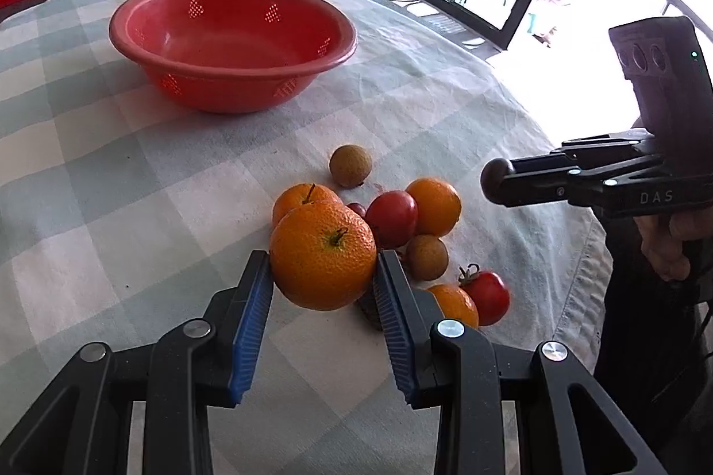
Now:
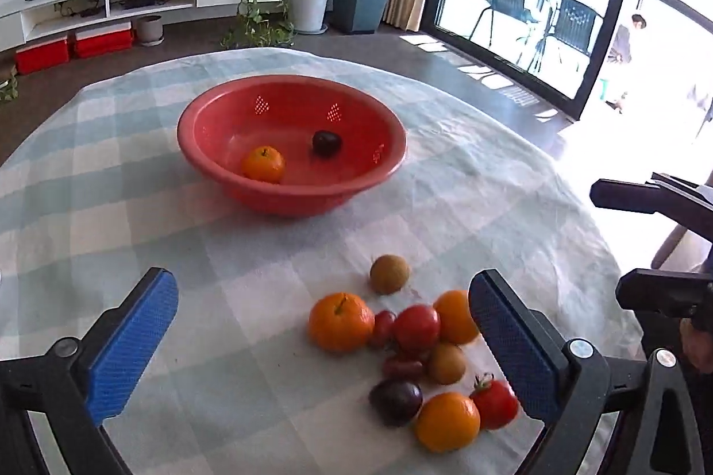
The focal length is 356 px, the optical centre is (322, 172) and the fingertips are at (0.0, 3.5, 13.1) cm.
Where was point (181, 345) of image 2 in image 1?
[131, 268]
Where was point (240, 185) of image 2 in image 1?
[184, 71]
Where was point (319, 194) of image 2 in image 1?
[272, 75]
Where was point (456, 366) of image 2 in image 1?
[440, 257]
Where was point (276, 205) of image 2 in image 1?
[223, 94]
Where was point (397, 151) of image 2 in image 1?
[346, 42]
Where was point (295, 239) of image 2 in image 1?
[242, 137]
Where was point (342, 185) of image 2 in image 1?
[295, 68]
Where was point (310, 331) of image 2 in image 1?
[275, 230]
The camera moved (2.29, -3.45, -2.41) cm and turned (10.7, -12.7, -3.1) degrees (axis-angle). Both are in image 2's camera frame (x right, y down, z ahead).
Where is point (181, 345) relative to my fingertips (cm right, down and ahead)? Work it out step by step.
In image 1: (131, 268)
Lens distortion: large, but it mostly cancels out here
With the camera's turn undone = (131, 268) rotated by (-10.7, 12.7, 3.1) degrees = (208, 323)
Shift in x = 208 - 181 = 27 px
Pixels from centre = 208 - 322 = -114 px
Depth = (focal length * move right - pixels from centre * move ahead) / shift = (356 * 2.29 - (-114) * (-2.41)) / 27 = (815.24 - 274.74) / 27 = 540.5 / 27 = 20.0 cm
Right of the camera: about -9.2 cm
Down from the camera: about 11.3 cm
From the fingertips = (right, down, depth) - fingertips = (-9.2, 11.3, 20.0) - (0.0, 3.5, 13.1) = (-9.2, 7.8, 6.9) cm
Between the fingers? no
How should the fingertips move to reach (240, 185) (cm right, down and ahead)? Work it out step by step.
In image 1: (184, 71)
Lens distortion: too large to triangulate
Depth: about 25.1 cm
Right of the camera = (x - centre x) * depth / focal length = (240 - 322) * 25.1 / 356 = -5.8 cm
Down from the camera = (y - centre y) * depth / focal length = (185 - 172) * 25.1 / 356 = 0.9 cm
From the fingertips = (right, down, depth) - fingertips = (-5.8, 0.9, 25.1) - (0.0, 3.5, 13.1) = (-5.8, -2.6, 12.0) cm
Between the fingers? no
